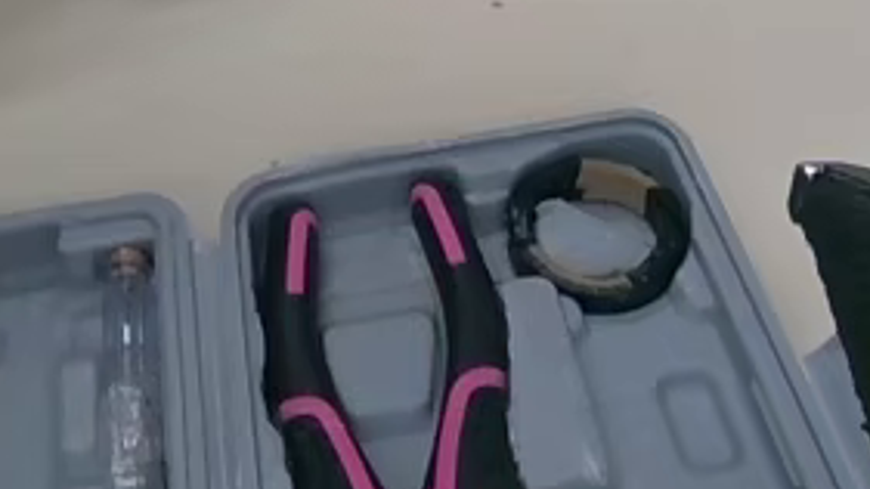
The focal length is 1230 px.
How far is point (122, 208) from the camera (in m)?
0.32
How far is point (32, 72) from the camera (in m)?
0.39
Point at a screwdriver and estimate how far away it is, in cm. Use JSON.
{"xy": [125, 304], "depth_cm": 30.6}
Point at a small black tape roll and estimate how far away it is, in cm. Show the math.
Location: (580, 181)
Edge pixels: (514, 184), (672, 274)
Size in pixels = √((672 - 514)² + (274 - 184)²) = 182 px
Physical size ≈ 4.3 cm
Distance from the camera = focal length × physical size / size in pixels = 1230 × 4.3 / 182 = 29.1 cm
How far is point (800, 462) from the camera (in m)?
0.25
